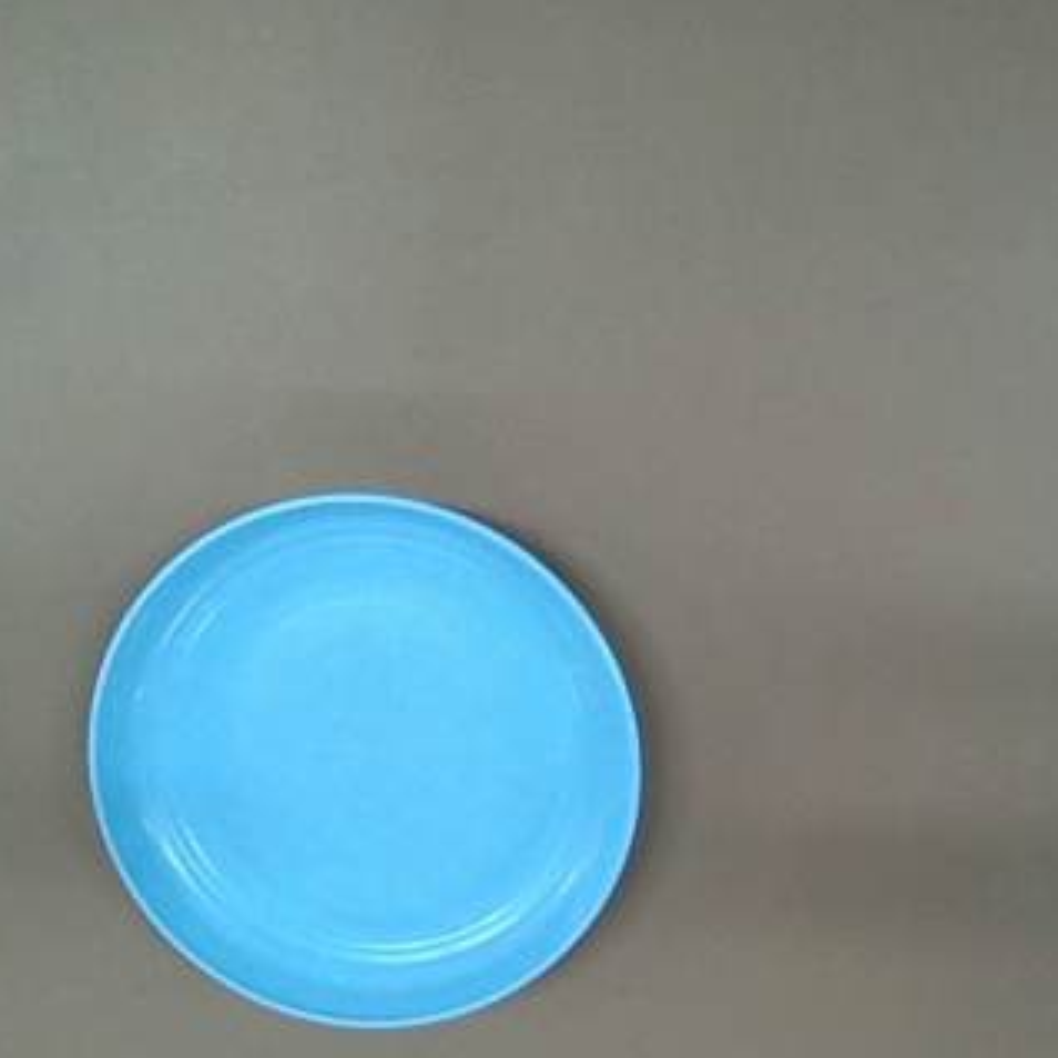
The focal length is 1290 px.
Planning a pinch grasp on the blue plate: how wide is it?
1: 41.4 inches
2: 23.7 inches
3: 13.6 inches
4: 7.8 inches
4: 7.8 inches
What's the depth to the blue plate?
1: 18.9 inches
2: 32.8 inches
1: 18.9 inches
